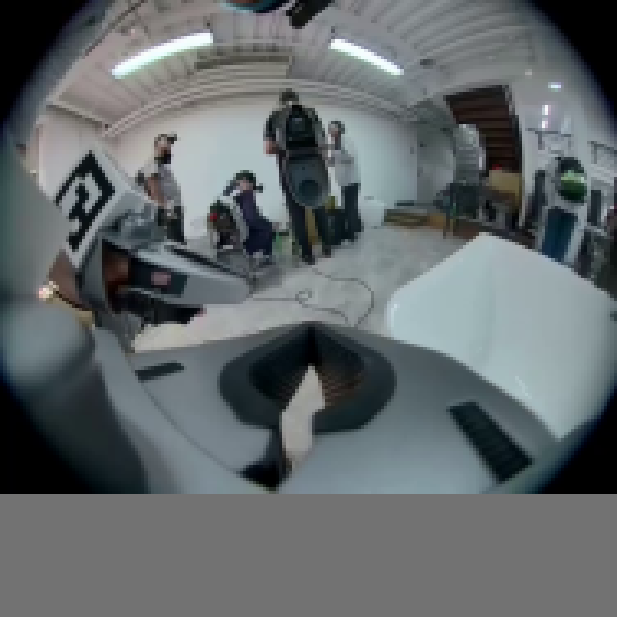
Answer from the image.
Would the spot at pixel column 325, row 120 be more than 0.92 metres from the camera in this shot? Yes
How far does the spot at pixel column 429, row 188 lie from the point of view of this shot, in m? 3.73 metres
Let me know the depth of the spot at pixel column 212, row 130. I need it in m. 1.66 metres
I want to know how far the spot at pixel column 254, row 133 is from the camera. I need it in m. 1.92 metres
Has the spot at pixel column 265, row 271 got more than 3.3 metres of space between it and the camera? No
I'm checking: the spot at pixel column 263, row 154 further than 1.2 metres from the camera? Yes
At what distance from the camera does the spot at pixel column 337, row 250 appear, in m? 1.83 metres
